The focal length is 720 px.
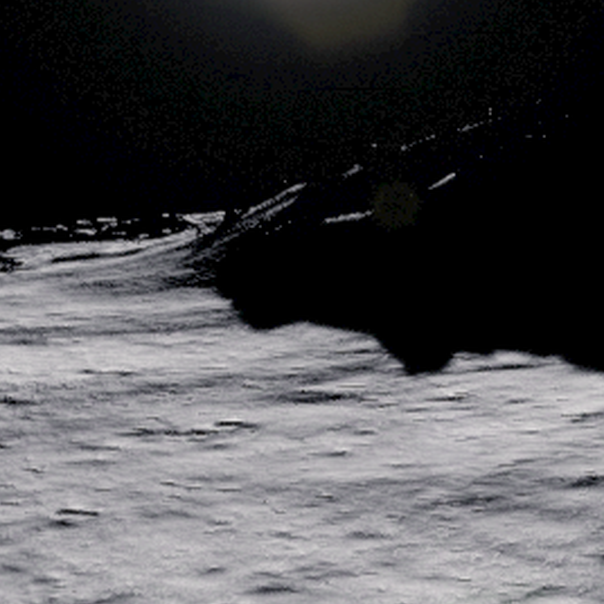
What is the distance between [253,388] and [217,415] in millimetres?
3070

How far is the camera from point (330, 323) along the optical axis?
3535 cm

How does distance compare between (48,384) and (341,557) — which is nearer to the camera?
(341,557)

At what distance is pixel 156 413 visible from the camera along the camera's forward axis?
21.3 m

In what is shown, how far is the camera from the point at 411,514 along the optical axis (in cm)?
1237

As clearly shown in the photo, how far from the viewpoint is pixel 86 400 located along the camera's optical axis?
23600 millimetres

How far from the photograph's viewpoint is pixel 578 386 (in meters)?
18.7

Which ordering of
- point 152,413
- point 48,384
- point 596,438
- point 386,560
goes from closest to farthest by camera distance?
1. point 386,560
2. point 596,438
3. point 152,413
4. point 48,384

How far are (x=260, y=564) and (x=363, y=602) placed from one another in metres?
2.07

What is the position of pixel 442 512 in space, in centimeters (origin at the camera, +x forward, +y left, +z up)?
(1225, -250, -370)

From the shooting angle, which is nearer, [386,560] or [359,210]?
[386,560]

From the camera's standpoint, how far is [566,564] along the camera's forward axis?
9.94 meters

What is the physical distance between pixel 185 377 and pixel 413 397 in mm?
9152

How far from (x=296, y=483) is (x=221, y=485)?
1.49 m

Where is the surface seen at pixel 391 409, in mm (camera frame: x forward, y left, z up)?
(19303, -2506, -2956)

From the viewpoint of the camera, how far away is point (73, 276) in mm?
75314

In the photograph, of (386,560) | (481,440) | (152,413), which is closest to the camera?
(386,560)

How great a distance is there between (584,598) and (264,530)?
5.45 metres

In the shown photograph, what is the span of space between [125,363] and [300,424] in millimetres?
12615

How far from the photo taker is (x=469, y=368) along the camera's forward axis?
22.7m

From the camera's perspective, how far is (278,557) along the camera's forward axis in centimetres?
1131

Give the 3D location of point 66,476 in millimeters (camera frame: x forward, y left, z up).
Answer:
(16226, 4794, -3741)
